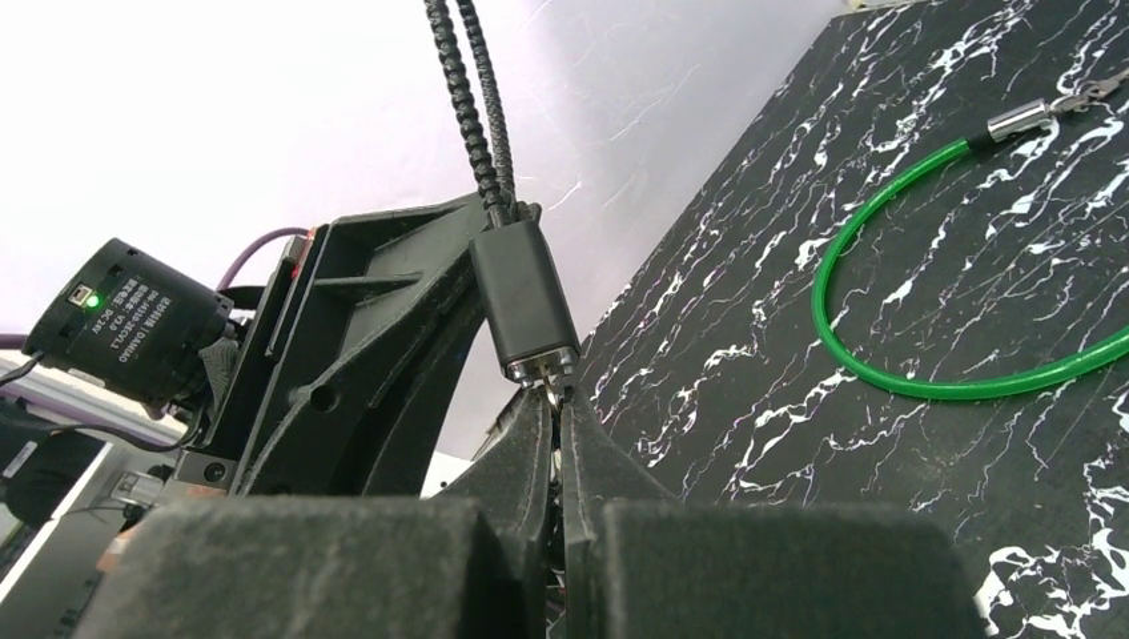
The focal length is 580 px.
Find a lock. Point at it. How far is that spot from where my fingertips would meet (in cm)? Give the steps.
Where the fingertips would meet: at (534, 394), depth ≈ 14.9 cm
Lock: at (530, 300), depth ≈ 13.8 cm
Forward = object depth - fingertip depth = 13.8 - 14.9 = -1.1 cm
Right of the fingertips ≈ 0.0 cm
Down from the fingertips ≈ -2.4 cm
Distance = √(forward² + right² + down²) = √((-1.1)² + 0.0² + (-2.4)²) = 2.6 cm
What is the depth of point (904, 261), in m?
0.52
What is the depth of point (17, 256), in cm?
63.6
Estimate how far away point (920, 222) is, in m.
0.52
